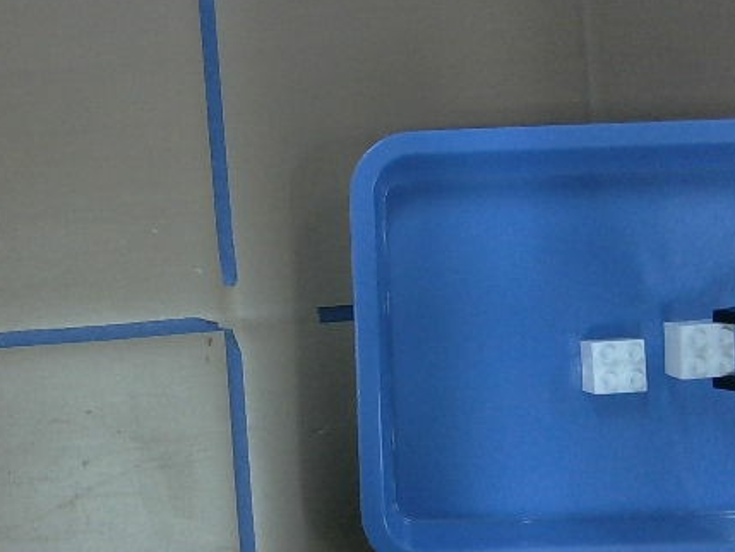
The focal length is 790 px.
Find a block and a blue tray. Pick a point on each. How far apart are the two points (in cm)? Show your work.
Block: at (614, 364), depth ≈ 48.3 cm
Blue tray: at (511, 244), depth ≈ 50.5 cm
Gap in the image plane ≈ 9.3 cm
Depth gap = 50.5 - 48.3 = 2.2 cm
Distance = √(gap in the image plane² + depth gap²) = √(9.3² + 2.2²) = 9.6 cm
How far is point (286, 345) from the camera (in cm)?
51.1
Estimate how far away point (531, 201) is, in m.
0.504
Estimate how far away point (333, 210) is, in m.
0.510
